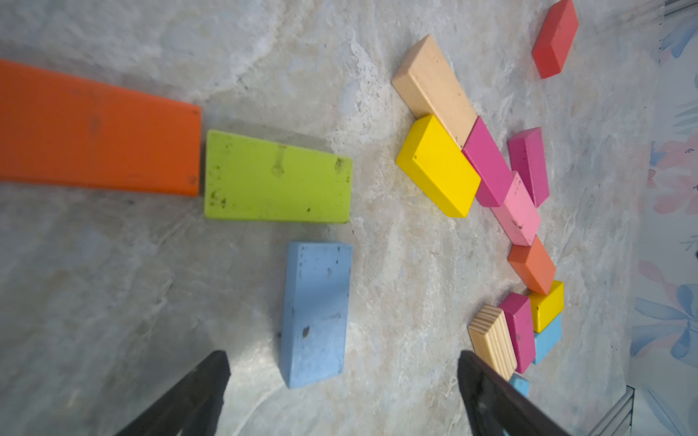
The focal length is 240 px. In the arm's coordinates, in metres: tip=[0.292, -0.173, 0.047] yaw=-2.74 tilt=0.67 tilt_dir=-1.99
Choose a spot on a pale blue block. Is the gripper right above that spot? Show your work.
Pale blue block: pixel (317, 313)
Spot straight below the gripper: (324, 339)
Gap right in the picture ≈ -0.003 m
Gap up in the picture ≈ 0.012 m
Picture right, in the arm's axes = (cos(yaw), sin(yaw)) = (cos(-2.74), sin(-2.74)) = (-0.920, -0.391)
Picture up, in the arm's axes = (-sin(yaw), cos(yaw)) = (0.391, -0.920)
Move = gap right × picture right + gap up × picture up = -0.003 × (-0.920, -0.391) + 0.012 × (0.391, -0.920) = (0.007, -0.010) m
New position = tip + move = (0.292, -0.173) + (0.007, -0.010) = (0.299, -0.183) m
Length of the move = √(0.007² + (-0.010)²) = 0.012 m
Lined up (within 0.02 m)? 0.012 < 0.02, so yes
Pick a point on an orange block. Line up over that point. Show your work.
Orange block: pixel (93, 128)
Spot straight below the gripper: (324, 339)
Gap right in the picture ≈ -0.073 m
Gap up in the picture ≈ 0.077 m
Picture right, in the arm's axes = (cos(yaw), sin(yaw)) = (cos(-2.74), sin(-2.74)) = (-0.920, -0.391)
Picture up, in the arm's axes = (-sin(yaw), cos(yaw)) = (0.391, -0.920)
Move = gap right × picture right + gap up × picture up = -0.073 × (-0.920, -0.391) + 0.077 × (0.391, -0.920) = (0.097, -0.042) m
New position = tip + move = (0.292, -0.173) + (0.097, -0.042) = (0.389, -0.215) m
Length of the move = √(0.097² + (-0.042)²) = 0.106 m
Lined up before moving (within 0.02 m)? 0.106 ≥ 0.02, so no
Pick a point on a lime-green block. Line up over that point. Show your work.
Lime-green block: pixel (277, 177)
Spot straight below the gripper: (324, 339)
Gap right in the picture ≈ -0.021 m
Gap up in the picture ≈ 0.066 m
Picture right, in the arm's axes = (cos(yaw), sin(yaw)) = (cos(-2.74), sin(-2.74)) = (-0.920, -0.391)
Picture up, in the arm's axes = (-sin(yaw), cos(yaw)) = (0.391, -0.920)
Move = gap right × picture right + gap up × picture up = -0.021 × (-0.920, -0.391) + 0.066 × (0.391, -0.920) = (0.045, -0.053) m
New position = tip + move = (0.292, -0.173) + (0.045, -0.053) = (0.337, -0.226) m
Length of the move = √(0.045² + (-0.053)²) = 0.070 m
Lined up before moving (within 0.02 m)? 0.070 ≥ 0.02, so no
